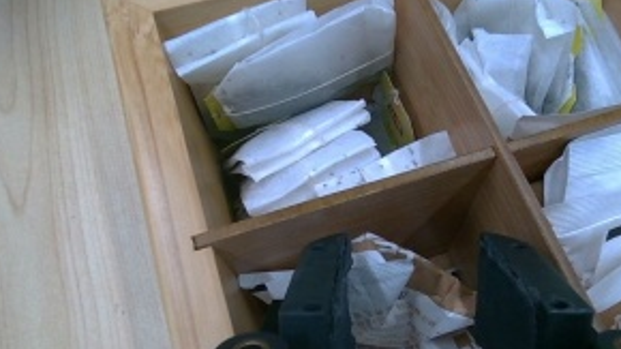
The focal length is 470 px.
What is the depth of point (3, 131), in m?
0.192
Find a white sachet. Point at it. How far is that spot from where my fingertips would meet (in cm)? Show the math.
Where the fingertips would meet: at (410, 264), depth ≈ 11.2 cm
White sachet: at (300, 135), depth ≈ 13.2 cm
Ahead = object depth - fingertip depth = 13.2 - 11.2 = 2.0 cm
Right of the fingertips ≈ -2.9 cm
Down from the fingertips ≈ -3.5 cm
Total distance = √(ahead² + right² + down²) = √(2.0² + (-2.9)² + (-3.5)²) = 5.0 cm
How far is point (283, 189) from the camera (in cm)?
12.5
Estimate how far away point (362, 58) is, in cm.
14.1
